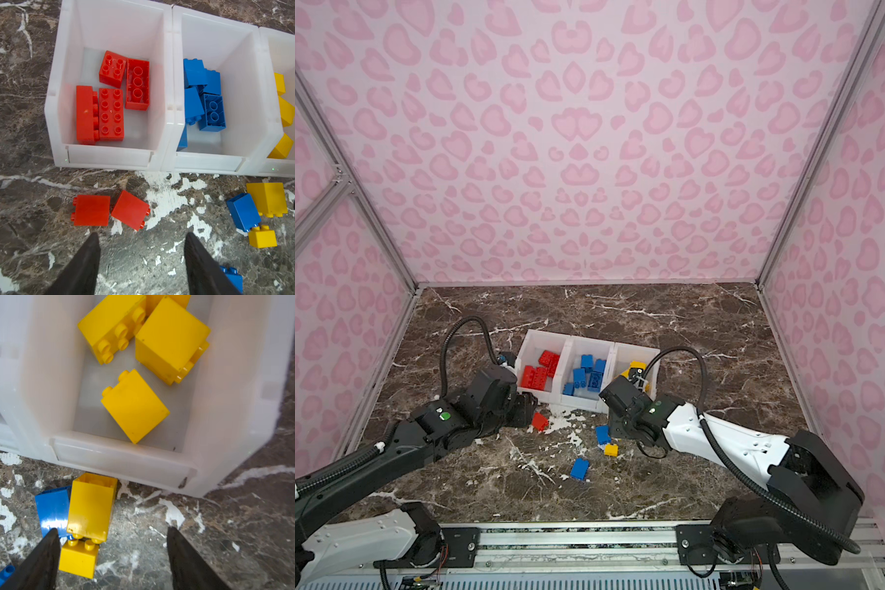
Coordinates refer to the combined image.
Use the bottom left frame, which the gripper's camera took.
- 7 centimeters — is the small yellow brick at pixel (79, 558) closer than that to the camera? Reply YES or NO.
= NO
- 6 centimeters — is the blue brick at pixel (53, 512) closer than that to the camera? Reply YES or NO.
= NO
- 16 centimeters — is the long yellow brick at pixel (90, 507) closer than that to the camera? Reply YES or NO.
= YES
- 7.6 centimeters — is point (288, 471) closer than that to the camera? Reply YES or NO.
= NO
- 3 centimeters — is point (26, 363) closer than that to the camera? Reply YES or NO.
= NO
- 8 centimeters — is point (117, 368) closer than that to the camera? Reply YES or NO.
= NO
